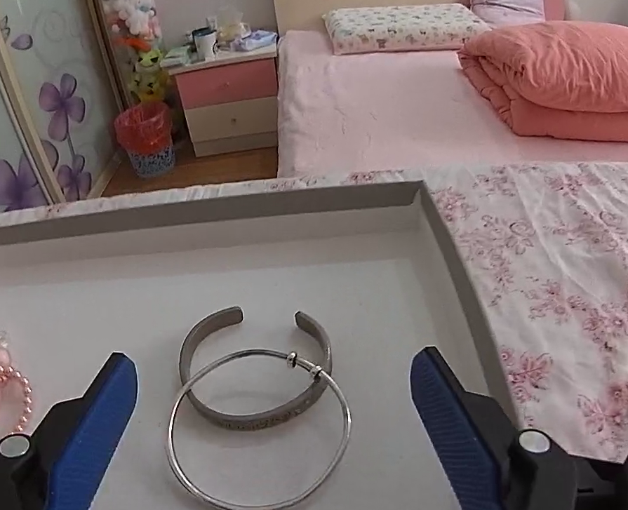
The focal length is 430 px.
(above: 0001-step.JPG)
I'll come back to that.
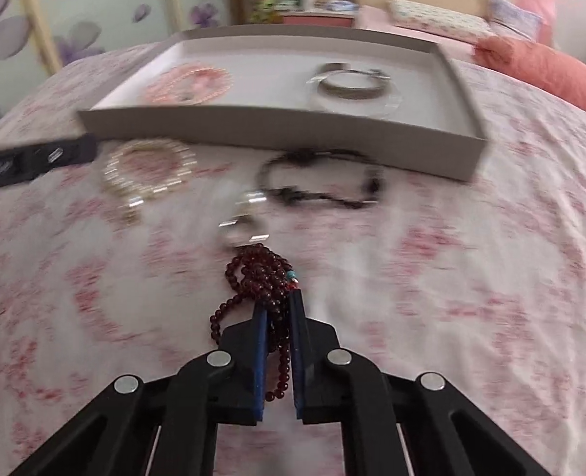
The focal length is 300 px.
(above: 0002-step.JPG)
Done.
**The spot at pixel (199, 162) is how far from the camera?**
Close to 19.1 cm.

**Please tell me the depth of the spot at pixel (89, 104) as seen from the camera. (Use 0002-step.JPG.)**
It's roughly 21.1 cm from the lens.

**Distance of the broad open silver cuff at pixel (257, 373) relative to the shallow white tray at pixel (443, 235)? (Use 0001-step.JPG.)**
I'd say 10.8 cm.

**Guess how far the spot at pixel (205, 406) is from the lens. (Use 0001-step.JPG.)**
Around 16.5 cm.

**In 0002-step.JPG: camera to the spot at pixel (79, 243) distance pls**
About 15.4 cm from the camera.

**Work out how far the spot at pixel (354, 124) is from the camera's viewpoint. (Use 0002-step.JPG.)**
16.1 cm from the camera.

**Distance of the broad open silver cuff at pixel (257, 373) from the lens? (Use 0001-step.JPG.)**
The broad open silver cuff at pixel (257, 373) sits about 18.6 cm away.

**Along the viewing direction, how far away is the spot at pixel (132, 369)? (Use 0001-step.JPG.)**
The depth is 10.6 cm.

